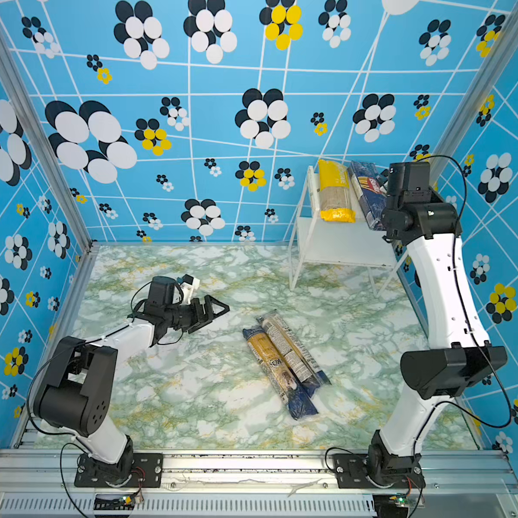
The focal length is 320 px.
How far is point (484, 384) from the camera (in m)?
0.83
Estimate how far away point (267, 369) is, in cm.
88.6
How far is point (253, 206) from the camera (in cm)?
114.4
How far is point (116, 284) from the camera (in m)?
1.11
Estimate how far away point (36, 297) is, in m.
0.95
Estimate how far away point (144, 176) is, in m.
1.05
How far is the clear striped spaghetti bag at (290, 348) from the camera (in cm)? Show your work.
Physical size ≈ 25.1 cm
Edge pixels: (262, 314), (318, 383)
Apparent size = √((318 − 262)² + (383 − 314)²) = 89 px
Distance from the camera = focal length × physical size ÷ apparent size = 320 × 25.1 ÷ 89 = 90.2 cm
